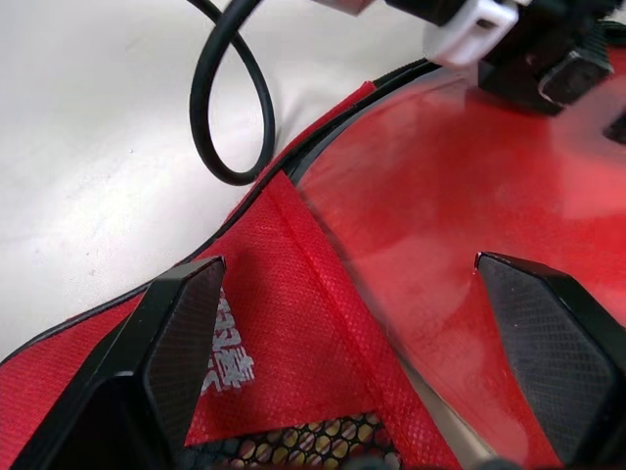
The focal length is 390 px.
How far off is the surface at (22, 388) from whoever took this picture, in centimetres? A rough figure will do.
Estimated at 11 centimetres.
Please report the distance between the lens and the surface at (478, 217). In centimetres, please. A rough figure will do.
Approximately 12 centimetres.
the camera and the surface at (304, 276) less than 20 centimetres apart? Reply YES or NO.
YES
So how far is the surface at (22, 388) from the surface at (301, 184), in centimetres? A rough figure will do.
My estimate is 11 centimetres.
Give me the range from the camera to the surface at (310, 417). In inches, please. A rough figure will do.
I'd estimate 4 inches.
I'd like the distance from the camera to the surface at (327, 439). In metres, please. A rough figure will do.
0.09 metres.
